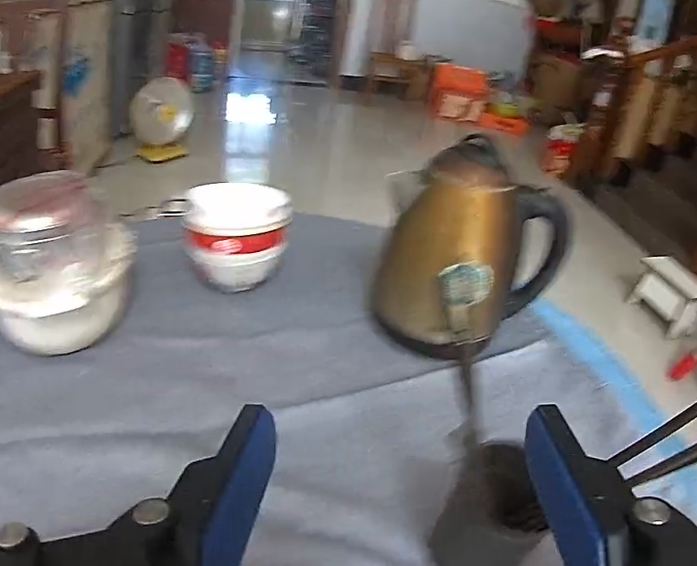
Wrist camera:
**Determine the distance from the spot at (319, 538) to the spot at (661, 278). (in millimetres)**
1914 millimetres

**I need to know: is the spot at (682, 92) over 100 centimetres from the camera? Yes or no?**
Yes

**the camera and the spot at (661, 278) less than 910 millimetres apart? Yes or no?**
No

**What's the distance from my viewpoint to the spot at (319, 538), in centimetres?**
Somewhere near 35.2 centimetres.

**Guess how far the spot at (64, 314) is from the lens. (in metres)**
Around 0.430 metres.

